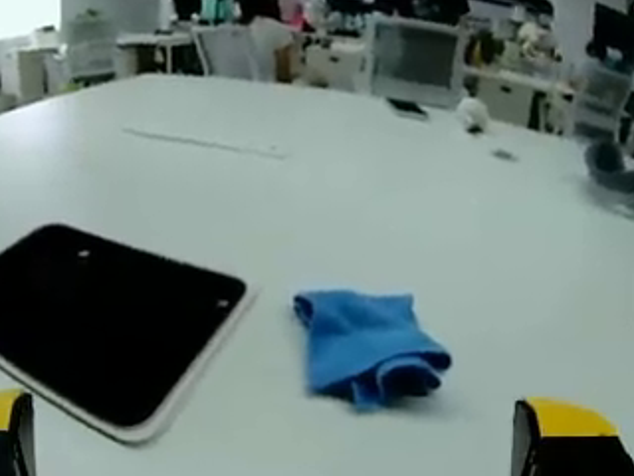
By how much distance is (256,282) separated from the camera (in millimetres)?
334

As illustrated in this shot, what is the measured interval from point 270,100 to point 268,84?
0.220 metres

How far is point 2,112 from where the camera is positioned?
3818 millimetres

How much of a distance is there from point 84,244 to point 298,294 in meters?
0.204

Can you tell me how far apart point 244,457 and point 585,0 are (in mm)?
6261

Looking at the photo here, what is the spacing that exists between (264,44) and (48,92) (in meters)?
3.846

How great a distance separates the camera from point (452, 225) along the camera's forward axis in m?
0.466

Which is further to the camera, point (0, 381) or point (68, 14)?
point (68, 14)

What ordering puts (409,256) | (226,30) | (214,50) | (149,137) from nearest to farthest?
(409,256) < (149,137) < (226,30) < (214,50)

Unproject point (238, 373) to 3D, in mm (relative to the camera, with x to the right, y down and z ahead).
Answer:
(-47, 86, 250)

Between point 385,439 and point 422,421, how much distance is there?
28mm

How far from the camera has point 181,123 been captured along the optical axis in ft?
2.387

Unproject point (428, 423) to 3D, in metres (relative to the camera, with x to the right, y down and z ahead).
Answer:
(0.070, 0.111, 0.230)

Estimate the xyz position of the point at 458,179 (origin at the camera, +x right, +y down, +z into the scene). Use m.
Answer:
(0.213, -0.084, 0.599)

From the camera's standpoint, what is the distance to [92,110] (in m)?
0.807

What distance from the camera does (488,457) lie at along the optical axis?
208mm

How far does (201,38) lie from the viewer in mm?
2115

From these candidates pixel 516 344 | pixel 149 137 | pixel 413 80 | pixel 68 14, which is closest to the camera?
pixel 516 344

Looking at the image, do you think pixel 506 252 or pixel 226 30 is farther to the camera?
pixel 226 30

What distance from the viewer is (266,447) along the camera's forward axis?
206 millimetres

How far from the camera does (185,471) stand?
18.5cm

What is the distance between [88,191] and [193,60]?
4345 millimetres

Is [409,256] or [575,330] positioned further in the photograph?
[409,256]
